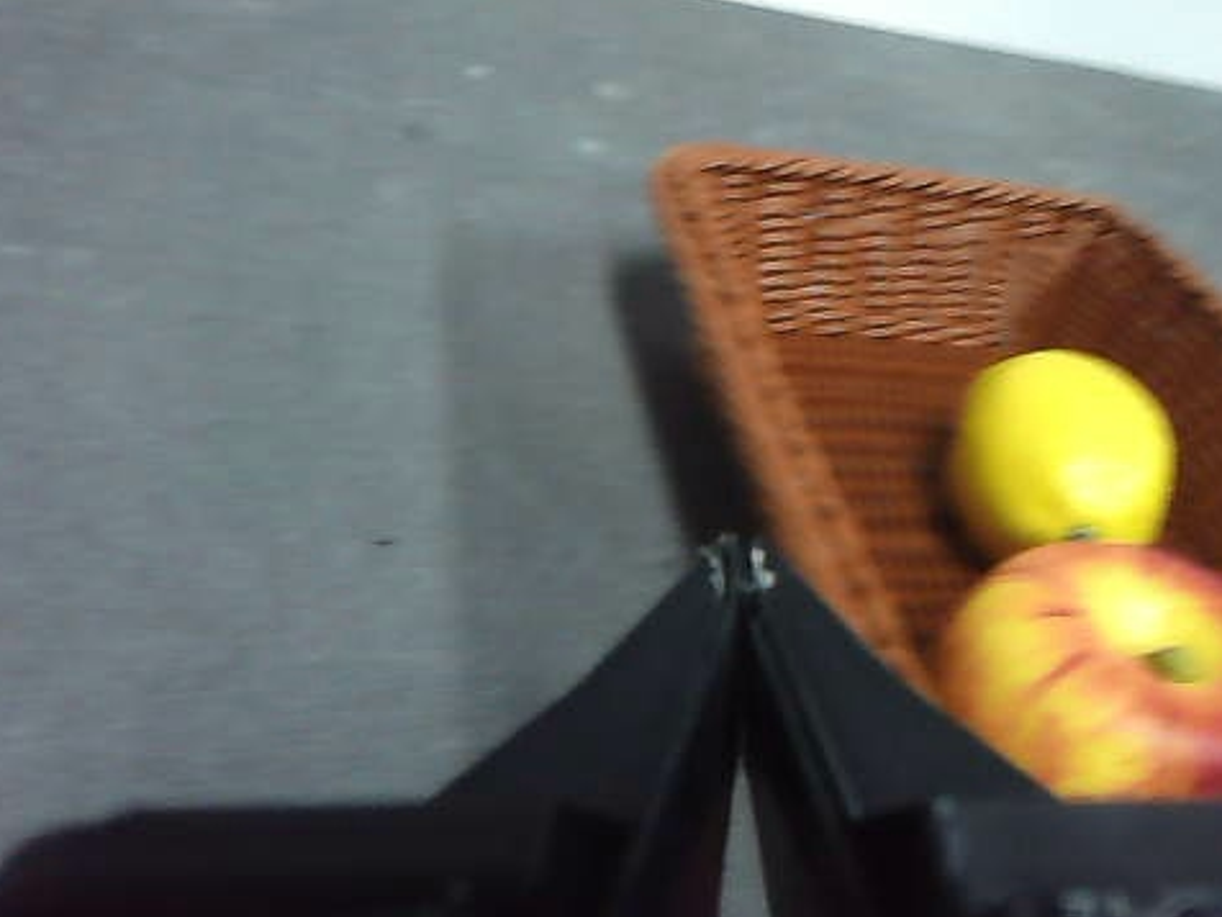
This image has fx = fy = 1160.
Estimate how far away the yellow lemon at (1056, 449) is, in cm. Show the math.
Physical size ≈ 6.0 cm
Edge pixels: (949, 459), (1175, 440)
Size in the image = √((1175 - 949)² + (459 - 440)²) = 227 px
Distance from the camera = focal length · physical size / size in the image = 1160 · 6.0 / 227 = 30.7 cm
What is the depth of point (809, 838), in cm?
8.6
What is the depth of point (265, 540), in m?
0.280
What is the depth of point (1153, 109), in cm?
80.6
